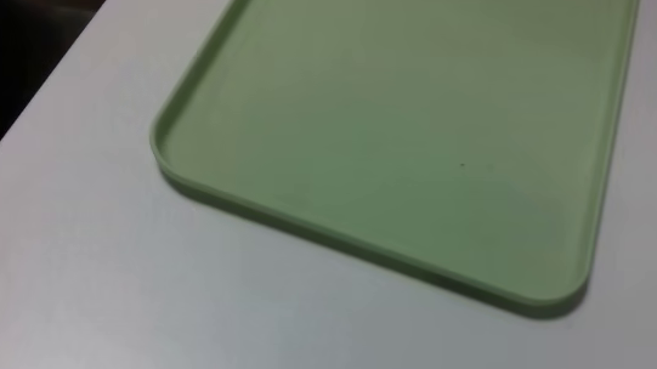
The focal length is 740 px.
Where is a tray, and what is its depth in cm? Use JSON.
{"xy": [426, 112], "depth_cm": 46.4}
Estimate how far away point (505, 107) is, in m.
0.474
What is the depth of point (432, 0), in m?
0.517
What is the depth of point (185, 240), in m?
0.400
